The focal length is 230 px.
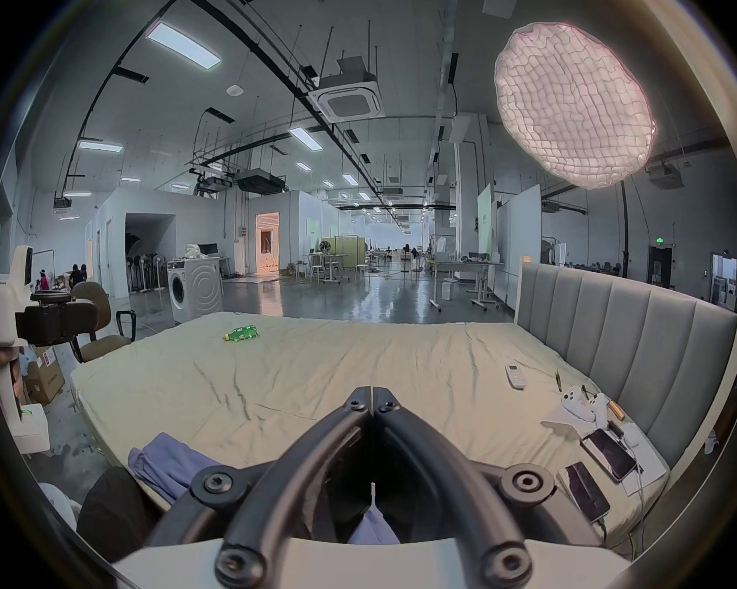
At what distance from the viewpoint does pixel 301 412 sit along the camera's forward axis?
503 millimetres

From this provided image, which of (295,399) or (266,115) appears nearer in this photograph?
(295,399)

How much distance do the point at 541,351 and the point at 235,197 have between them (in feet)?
29.63

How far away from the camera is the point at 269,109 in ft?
14.97

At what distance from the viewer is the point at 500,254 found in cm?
365.2

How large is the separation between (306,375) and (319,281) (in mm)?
5651

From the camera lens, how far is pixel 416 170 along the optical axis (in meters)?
7.74

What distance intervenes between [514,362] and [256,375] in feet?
2.98

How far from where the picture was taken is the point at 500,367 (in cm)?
67.7

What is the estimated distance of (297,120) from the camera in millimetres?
4972

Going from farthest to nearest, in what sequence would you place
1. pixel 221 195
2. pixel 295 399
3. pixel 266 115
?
pixel 221 195 > pixel 266 115 > pixel 295 399

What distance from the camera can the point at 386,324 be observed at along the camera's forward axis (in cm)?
120.1

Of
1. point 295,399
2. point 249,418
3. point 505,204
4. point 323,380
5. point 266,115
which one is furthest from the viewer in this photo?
point 266,115

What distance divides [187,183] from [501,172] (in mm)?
10943

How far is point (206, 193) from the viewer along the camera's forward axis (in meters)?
6.49

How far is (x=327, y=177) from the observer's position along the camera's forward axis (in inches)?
304.79

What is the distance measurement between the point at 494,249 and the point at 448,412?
3.79 metres

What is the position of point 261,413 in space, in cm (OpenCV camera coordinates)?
(-27.1, 30.2, 47.9)

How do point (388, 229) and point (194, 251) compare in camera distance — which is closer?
point (194, 251)

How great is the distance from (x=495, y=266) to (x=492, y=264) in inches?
35.40

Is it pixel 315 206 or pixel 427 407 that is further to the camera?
pixel 315 206

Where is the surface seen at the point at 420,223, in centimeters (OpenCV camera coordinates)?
(184.8, -250.2, 757.9)

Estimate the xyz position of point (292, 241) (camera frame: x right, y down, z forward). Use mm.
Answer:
(-2600, -1803, 7307)
